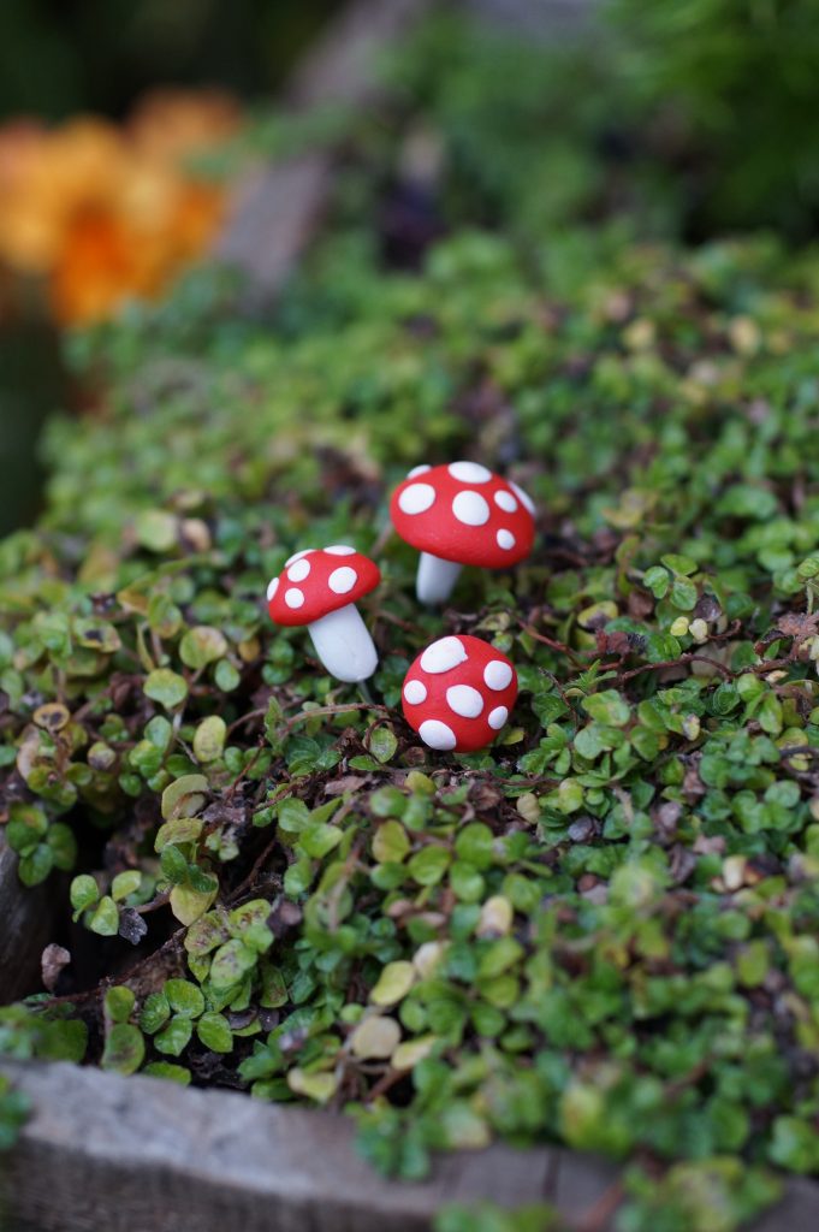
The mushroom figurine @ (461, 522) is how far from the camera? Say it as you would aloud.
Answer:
two hundred twenty-four millimetres
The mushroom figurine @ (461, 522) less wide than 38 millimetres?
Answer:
yes
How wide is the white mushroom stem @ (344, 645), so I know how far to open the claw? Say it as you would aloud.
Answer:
eight millimetres
